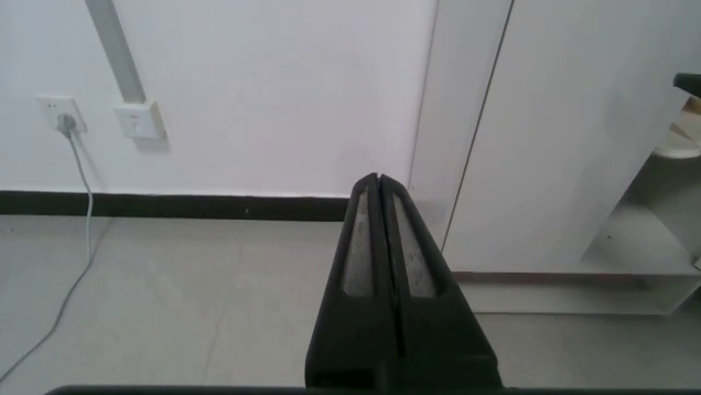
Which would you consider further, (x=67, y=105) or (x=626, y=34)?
(x=67, y=105)

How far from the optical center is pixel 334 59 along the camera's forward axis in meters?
0.640

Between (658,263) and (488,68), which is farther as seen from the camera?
(658,263)

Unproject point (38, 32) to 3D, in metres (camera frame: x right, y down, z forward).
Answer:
(-0.533, -0.281, 0.602)

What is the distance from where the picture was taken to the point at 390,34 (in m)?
0.618

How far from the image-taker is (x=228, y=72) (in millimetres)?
649

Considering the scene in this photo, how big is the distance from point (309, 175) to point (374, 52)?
288 millimetres

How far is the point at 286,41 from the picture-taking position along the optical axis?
622 millimetres

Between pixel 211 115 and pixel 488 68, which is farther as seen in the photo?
pixel 211 115

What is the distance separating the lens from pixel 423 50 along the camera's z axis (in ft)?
2.071

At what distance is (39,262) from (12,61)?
15.65 inches

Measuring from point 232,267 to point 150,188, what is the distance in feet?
0.854

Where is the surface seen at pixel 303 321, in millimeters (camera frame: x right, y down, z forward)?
(-89, 234, 668)

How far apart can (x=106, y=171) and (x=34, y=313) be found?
0.988ft

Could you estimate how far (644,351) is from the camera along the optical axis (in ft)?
2.195

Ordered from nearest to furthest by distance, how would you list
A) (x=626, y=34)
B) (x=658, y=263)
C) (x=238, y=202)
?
(x=626, y=34), (x=658, y=263), (x=238, y=202)

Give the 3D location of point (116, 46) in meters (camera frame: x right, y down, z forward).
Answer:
(-0.401, -0.258, 0.604)

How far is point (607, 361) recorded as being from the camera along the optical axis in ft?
2.143

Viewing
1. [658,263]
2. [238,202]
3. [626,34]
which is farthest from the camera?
[238,202]

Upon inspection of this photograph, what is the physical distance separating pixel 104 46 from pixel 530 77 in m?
0.663

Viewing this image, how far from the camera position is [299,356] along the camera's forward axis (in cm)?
62.0

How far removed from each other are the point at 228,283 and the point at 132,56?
1.492 ft

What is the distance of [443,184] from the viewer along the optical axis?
53.4cm
